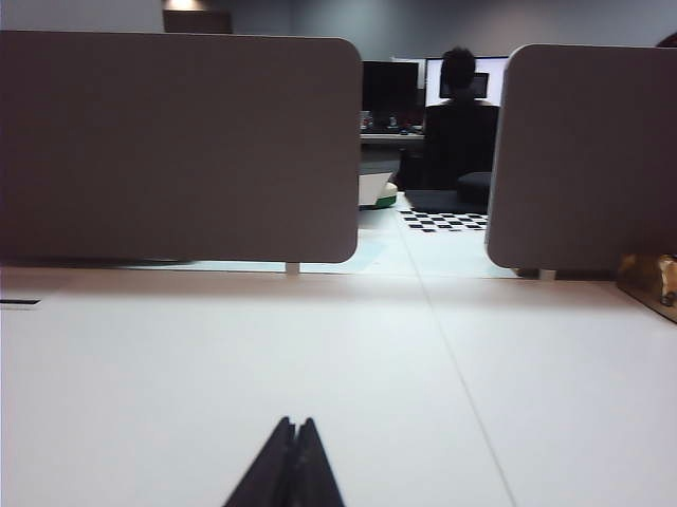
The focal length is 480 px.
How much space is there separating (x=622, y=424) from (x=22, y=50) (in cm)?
82.2

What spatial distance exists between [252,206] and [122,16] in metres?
1.726

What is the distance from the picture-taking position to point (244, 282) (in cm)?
73.0

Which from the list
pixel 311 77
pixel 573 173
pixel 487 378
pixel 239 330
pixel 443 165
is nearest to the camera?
pixel 487 378

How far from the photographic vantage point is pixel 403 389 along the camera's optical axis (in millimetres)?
471

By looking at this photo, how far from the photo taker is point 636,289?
28.27 inches

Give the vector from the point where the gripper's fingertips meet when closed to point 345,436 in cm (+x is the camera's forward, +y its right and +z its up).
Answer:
(30.8, 1.0, -11.8)

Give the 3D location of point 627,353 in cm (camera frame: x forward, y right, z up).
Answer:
(55.4, 32.5, -11.6)

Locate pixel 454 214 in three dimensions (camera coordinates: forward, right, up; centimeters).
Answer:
(120.2, 27.4, 9.3)

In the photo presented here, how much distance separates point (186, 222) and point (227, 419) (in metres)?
0.387

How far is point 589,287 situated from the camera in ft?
2.451

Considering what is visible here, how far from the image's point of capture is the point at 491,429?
418 mm

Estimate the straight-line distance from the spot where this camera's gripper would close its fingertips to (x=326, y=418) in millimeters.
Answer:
346

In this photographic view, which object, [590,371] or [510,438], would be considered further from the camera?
[590,371]

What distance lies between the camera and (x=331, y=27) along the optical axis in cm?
466.3

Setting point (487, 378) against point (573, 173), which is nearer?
point (487, 378)

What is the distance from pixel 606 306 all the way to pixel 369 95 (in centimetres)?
375.4

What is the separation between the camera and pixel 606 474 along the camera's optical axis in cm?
37.1

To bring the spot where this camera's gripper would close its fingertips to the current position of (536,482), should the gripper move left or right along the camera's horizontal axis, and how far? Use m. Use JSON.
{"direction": "right", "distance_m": 0.153}

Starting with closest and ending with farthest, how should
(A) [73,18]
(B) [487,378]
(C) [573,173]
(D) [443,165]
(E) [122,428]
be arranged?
(E) [122,428] → (B) [487,378] → (C) [573,173] → (A) [73,18] → (D) [443,165]

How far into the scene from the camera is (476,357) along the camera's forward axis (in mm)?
534

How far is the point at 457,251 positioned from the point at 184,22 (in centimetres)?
490.8

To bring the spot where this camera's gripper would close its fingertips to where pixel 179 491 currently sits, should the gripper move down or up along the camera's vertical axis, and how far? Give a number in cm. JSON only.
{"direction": "down", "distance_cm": 13.3}

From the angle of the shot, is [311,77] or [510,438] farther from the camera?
[311,77]

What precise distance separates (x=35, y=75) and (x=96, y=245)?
249 millimetres

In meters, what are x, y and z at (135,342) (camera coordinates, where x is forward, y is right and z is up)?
(0.545, -0.235, -0.103)

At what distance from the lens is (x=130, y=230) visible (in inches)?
28.81
